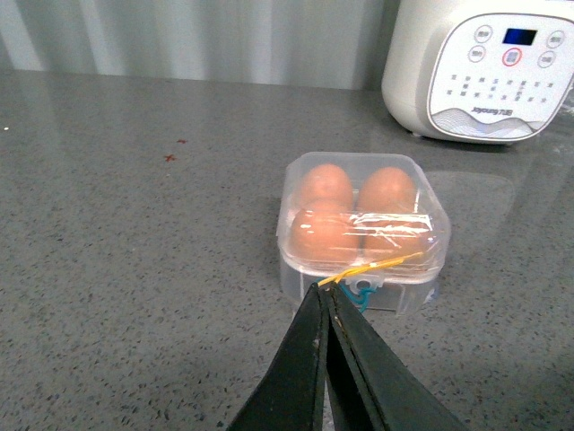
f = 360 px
> The box seen at 295,270 — depth, in cm? Round it.
21 cm.
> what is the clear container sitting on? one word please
counter
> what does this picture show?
a gripper reaching toward a clear plastic container on a speckled grey counter, with a white appliance behind it.
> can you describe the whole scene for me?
a clear plastic container holding brownish-orange, egg-like things sits on a dark speckled countertop. a white appliance with buttons and a small display stands at the back right, near a pale wall. the dark tip of a gripper pokes in from the bottom.
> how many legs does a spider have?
a spider has eight legs.
